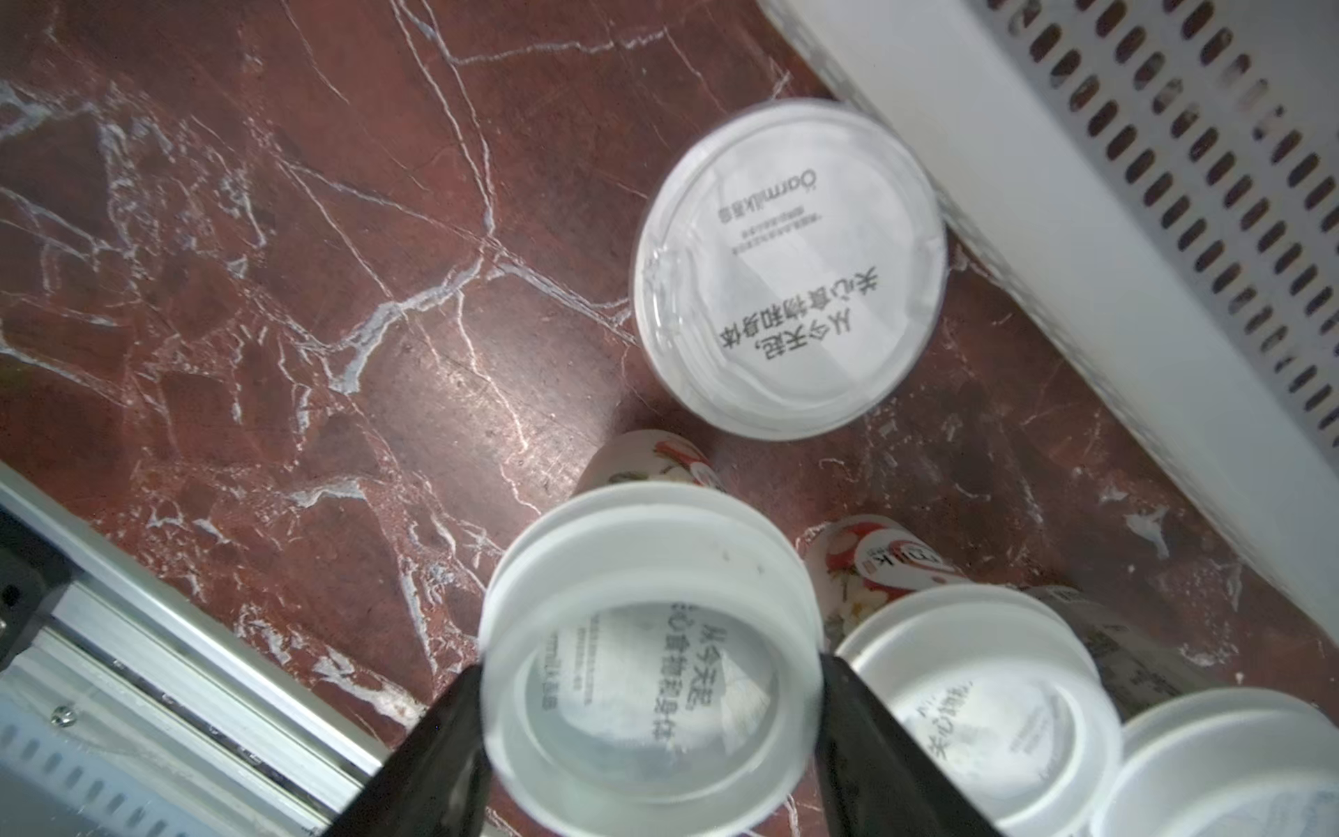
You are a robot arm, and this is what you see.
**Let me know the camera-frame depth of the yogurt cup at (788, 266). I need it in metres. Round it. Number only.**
0.11

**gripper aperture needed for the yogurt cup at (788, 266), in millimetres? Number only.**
72

